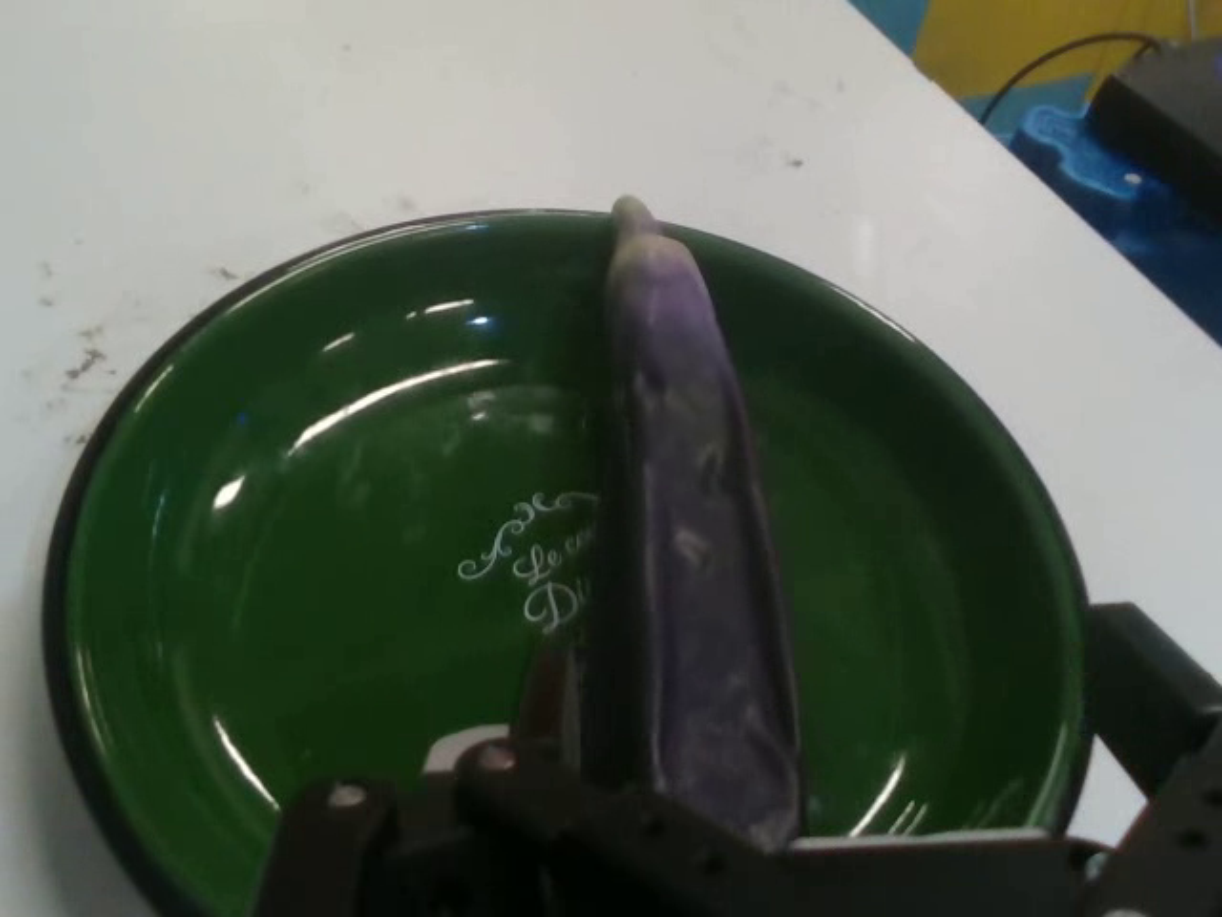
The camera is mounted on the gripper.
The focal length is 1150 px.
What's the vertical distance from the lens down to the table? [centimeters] 23.3
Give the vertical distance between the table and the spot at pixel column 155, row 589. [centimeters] 1.7
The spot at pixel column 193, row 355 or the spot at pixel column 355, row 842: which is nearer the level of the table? spot at pixel column 193, row 355
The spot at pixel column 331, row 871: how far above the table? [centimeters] 12.3
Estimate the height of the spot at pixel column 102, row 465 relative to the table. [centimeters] 3.2
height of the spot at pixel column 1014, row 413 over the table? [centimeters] 0.0
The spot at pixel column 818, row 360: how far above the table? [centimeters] 2.1
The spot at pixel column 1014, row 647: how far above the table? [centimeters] 2.2
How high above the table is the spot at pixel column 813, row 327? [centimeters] 2.6
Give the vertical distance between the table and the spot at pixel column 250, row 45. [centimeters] 0.0
